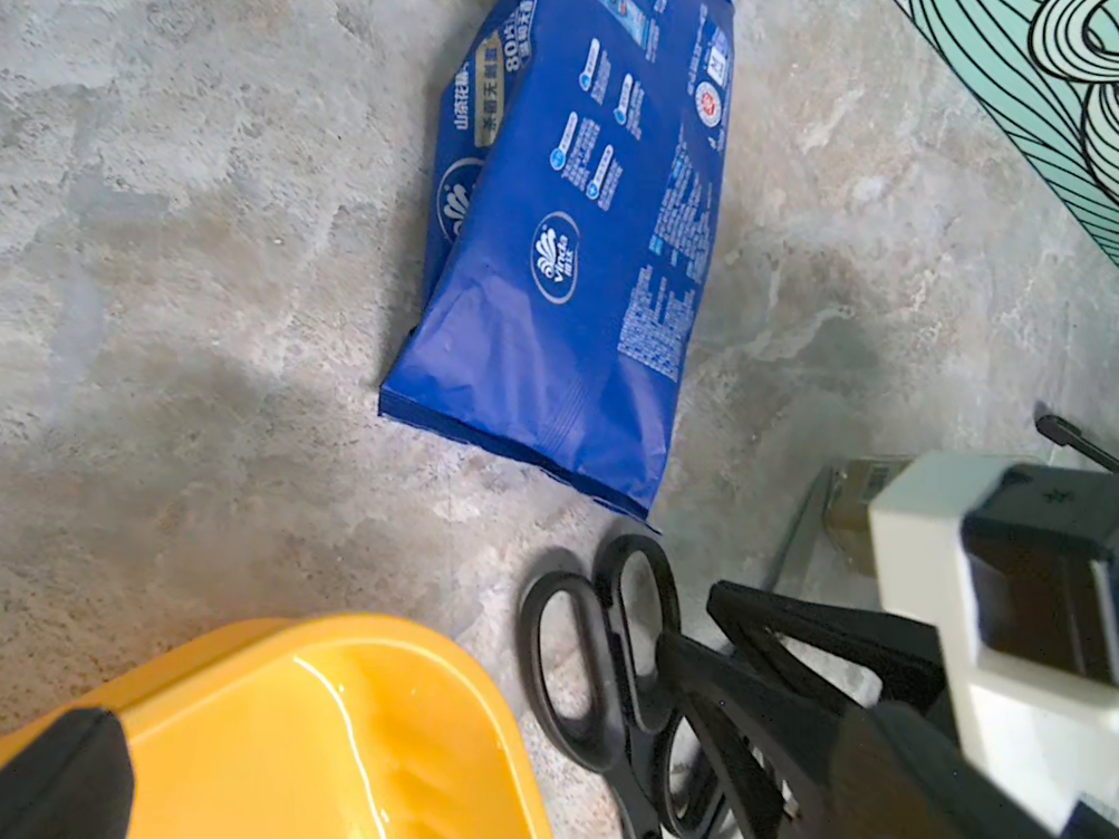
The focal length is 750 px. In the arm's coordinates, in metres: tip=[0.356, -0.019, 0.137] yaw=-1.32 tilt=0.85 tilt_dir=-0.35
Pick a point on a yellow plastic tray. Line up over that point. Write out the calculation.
Yellow plastic tray: pixel (337, 833)
Spot straight below the gripper: (219, 607)
Offset right in the image ≈ 0.036 m
Offset up in the image ≈ -0.060 m
Image right, in the arm's axes = (cos(yaw), sin(yaw)) = (cos(-1.32), sin(-1.32)) = (0.248, -0.969)
Image up, in the arm's axes = (-sin(yaw), cos(yaw)) = (0.969, 0.248)
Move = offset right × image right + offset up × image up = 0.036 × (0.248, -0.969) + (-0.060) × (0.969, 0.248) = (-0.049, -0.050) m
New position = tip + move = (0.356, -0.019) + (-0.049, -0.050) = (0.307, -0.069) m
Distance to move = √((-0.049)² + (-0.050)²) = 0.070 m
Already lined up (within 0.02 m)? 0.070 ≥ 0.02, so no
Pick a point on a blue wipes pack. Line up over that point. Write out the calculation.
Blue wipes pack: pixel (582, 108)
Spot straight below the gripper: (219, 607)
Offset right in the image ≈ 0.096 m
Offset up in the image ≈ 0.144 m
Image right, in the arm's axes = (cos(yaw), sin(yaw)) = (cos(-1.32), sin(-1.32)) = (0.248, -0.969)
Image up, in the arm's axes = (-sin(yaw), cos(yaw)) = (0.969, 0.248)
Move = offset right × image right + offset up × image up = 0.096 × (0.248, -0.969) + 0.144 × (0.969, 0.248) = (0.163, -0.057) m
New position = tip + move = (0.356, -0.019) + (0.163, -0.057) = (0.519, -0.076) m
Distance to move = √(0.163² + (-0.057)²) = 0.173 m
Already lined up (within 0.02 m)? 0.173 ≥ 0.02, so no
